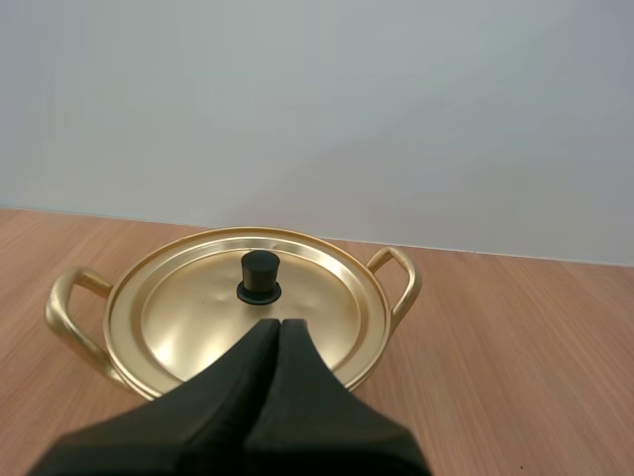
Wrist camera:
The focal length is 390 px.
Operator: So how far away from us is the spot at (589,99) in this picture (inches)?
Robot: Maybe 14.7 inches.
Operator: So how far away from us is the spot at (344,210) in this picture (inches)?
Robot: Maybe 17.0 inches.
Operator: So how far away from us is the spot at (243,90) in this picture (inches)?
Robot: Maybe 14.3 inches.
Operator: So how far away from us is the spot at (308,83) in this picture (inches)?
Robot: Maybe 14.2 inches.
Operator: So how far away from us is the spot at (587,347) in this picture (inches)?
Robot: Maybe 13.4 inches.
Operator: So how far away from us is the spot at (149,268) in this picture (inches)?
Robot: Maybe 9.8 inches.
